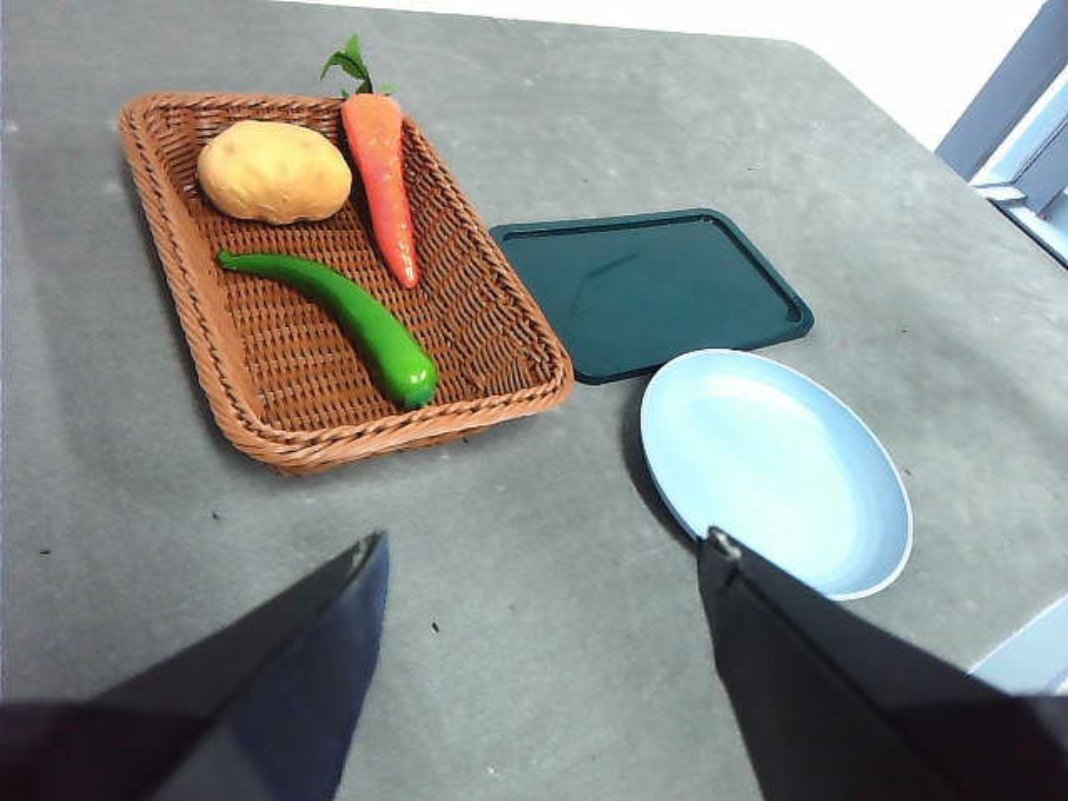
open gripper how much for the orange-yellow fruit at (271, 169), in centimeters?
6.2 cm
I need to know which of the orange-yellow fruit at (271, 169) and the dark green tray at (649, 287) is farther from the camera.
The dark green tray
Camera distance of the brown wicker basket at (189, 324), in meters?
0.368 m
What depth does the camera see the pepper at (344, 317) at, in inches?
17.6 in
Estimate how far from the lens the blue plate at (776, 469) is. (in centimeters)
53.4 cm
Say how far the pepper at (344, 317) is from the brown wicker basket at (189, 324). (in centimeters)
9.7 cm
